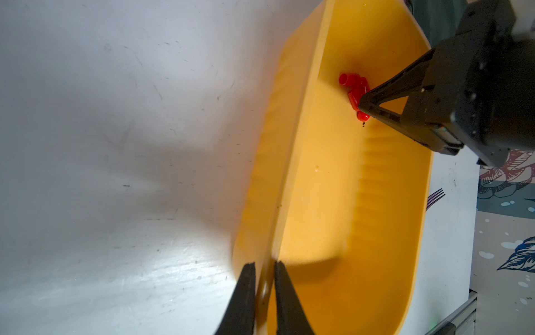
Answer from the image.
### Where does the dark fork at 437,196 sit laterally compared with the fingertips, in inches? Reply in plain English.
About 12.5 inches right, I think.

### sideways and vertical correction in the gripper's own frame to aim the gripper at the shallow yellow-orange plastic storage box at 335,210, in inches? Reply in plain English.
It's 2.9 inches right and 1.5 inches down in the gripper's frame.

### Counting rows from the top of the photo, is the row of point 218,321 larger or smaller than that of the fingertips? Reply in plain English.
The row number is larger for point 218,321.

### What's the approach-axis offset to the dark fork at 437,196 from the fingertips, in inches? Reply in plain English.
The dark fork at 437,196: 8.6 inches.

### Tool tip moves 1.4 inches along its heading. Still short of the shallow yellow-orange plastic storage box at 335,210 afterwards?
yes

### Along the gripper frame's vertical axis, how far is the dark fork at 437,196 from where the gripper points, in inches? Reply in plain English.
The up/down offset of the dark fork at 437,196 from the tool axis, in the tool frame, is 4.5 inches down.

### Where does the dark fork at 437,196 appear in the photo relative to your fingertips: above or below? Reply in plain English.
The dark fork at 437,196 appears above the fingertips in the photo.

